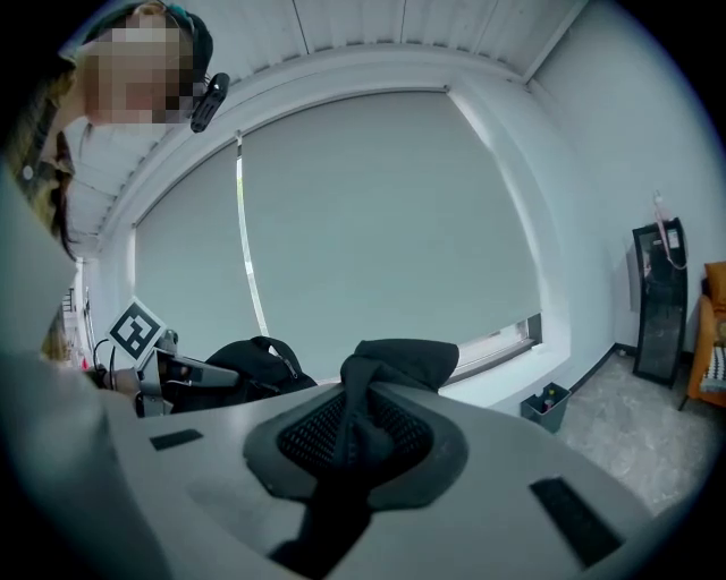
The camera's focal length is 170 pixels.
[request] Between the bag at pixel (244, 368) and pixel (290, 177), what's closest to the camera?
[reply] bag at pixel (244, 368)
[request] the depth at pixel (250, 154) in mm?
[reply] 844
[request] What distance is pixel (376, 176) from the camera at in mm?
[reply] 822
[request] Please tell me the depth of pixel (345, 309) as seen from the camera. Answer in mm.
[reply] 849
